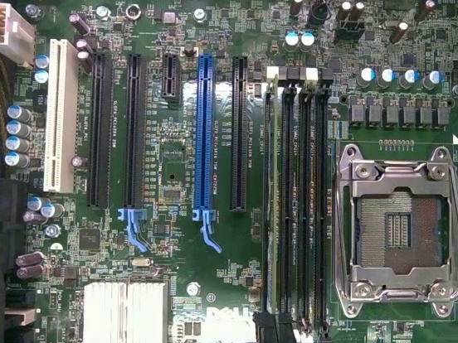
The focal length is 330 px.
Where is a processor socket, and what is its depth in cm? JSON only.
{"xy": [400, 224], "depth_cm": 19.4}
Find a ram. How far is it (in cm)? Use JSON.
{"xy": [275, 199], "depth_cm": 19.1}
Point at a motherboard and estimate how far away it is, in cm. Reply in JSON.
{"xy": [163, 248], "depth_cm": 19.1}
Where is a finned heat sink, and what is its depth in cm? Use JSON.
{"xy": [124, 319], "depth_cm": 18.1}
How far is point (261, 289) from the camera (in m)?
0.192
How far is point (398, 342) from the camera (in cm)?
19.3
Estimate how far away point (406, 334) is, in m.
0.193
